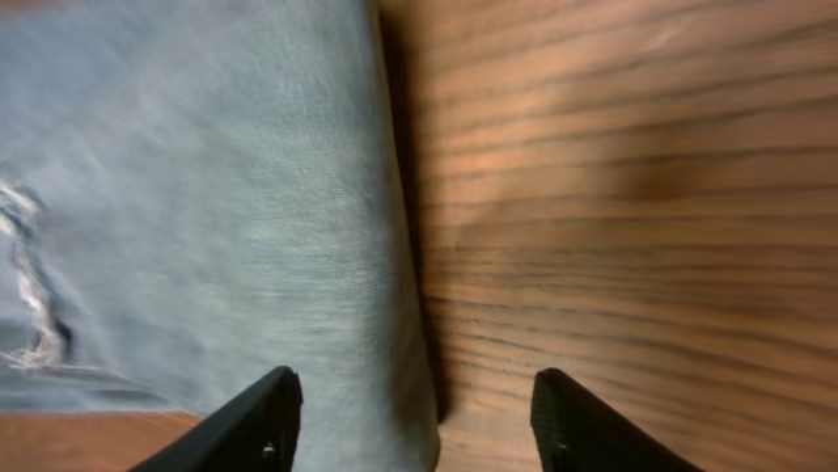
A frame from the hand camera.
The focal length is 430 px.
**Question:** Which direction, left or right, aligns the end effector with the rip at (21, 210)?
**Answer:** Left

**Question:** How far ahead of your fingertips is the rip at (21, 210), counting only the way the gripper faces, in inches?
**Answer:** About 6.6 inches

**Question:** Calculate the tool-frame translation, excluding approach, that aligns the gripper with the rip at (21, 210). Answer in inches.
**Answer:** Left: 9.6 inches, then down: 0.9 inches

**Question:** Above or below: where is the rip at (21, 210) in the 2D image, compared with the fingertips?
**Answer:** Above

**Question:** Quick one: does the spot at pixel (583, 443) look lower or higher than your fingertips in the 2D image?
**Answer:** Lower

